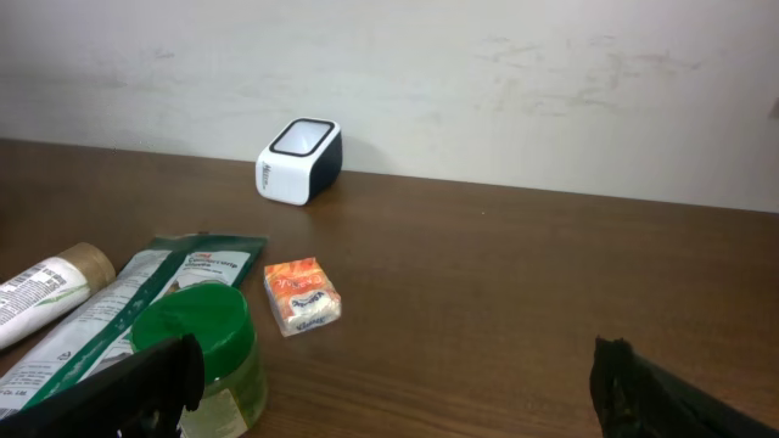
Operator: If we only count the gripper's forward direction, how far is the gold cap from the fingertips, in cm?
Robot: 23.6cm
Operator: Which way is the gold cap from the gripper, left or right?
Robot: left
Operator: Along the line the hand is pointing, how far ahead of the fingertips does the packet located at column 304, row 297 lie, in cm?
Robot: 20.7cm
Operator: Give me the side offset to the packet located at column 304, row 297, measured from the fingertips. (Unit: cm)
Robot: left: 7.1cm
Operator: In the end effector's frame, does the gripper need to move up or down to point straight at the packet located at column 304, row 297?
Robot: down
